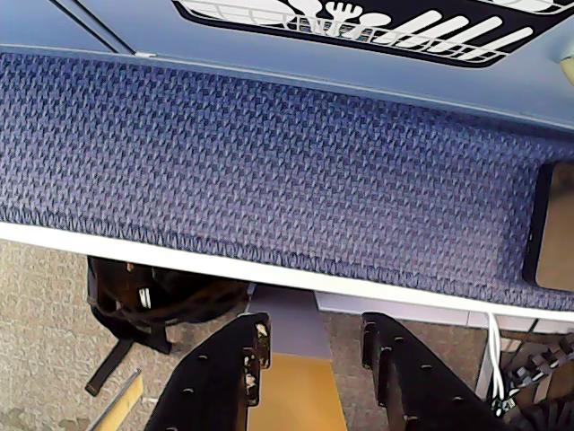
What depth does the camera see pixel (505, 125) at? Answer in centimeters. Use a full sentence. Pixel (505, 125) lies at roughly 35.3 cm from the camera.
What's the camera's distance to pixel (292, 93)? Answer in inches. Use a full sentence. Looking through the camera, pixel (292, 93) is about 13.9 in away.
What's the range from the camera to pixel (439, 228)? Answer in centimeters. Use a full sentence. From the viewpoint of this photo, pixel (439, 228) is 36.3 cm away.
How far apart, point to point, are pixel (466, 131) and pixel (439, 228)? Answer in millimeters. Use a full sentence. distance from pixel (466, 131) to pixel (439, 228) is roughly 62 mm
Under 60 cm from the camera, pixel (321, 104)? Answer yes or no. yes
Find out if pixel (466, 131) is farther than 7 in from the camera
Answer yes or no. yes
